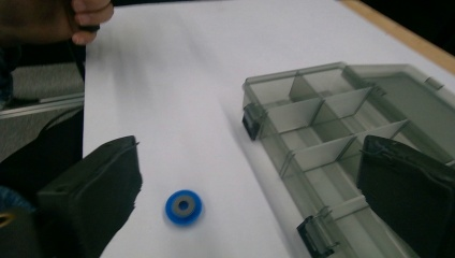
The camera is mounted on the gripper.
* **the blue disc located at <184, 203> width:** 28 mm
